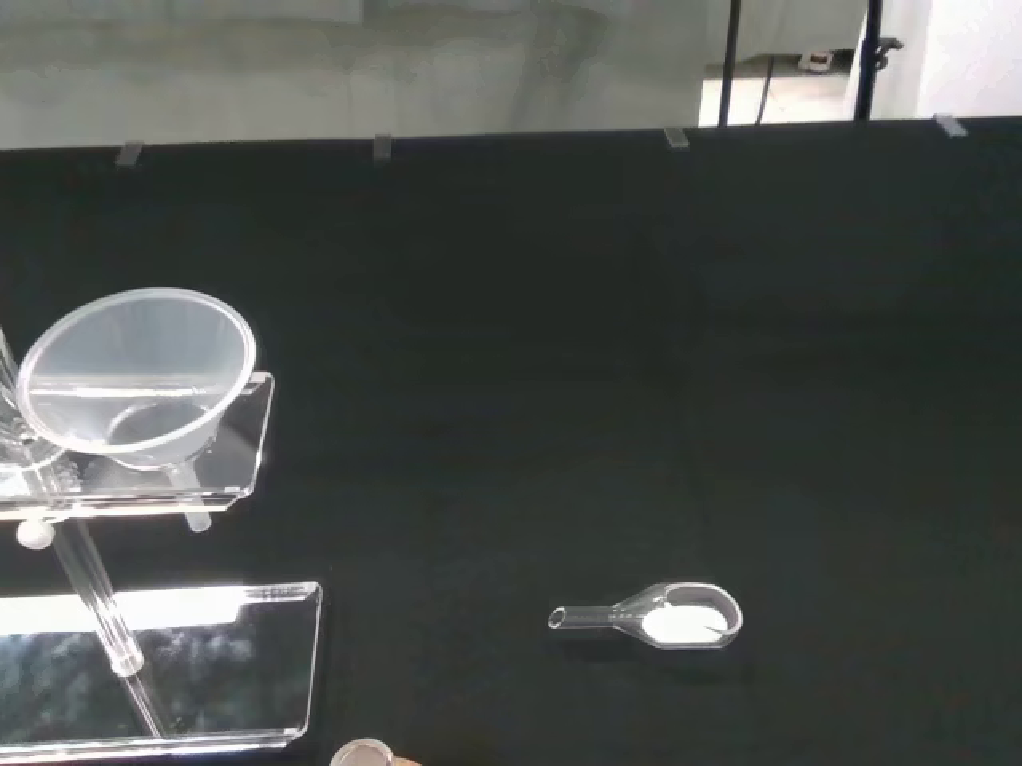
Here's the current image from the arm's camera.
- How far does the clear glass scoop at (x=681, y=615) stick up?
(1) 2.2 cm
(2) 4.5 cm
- (1)
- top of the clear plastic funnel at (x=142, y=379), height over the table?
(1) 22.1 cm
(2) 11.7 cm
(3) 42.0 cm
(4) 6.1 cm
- (1)
